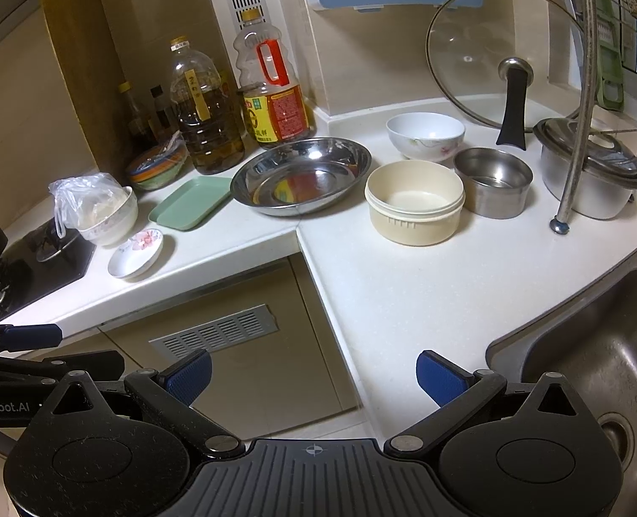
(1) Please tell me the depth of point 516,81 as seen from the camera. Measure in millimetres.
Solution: Estimated at 410 mm.
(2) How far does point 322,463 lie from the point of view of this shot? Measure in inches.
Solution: Maybe 2.0 in.
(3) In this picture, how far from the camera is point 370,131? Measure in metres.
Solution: 0.584 m.
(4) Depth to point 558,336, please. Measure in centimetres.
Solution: Its depth is about 25.8 cm.
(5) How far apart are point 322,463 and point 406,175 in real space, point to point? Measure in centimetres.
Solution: Close to 41.0 cm.
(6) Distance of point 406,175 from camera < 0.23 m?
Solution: No
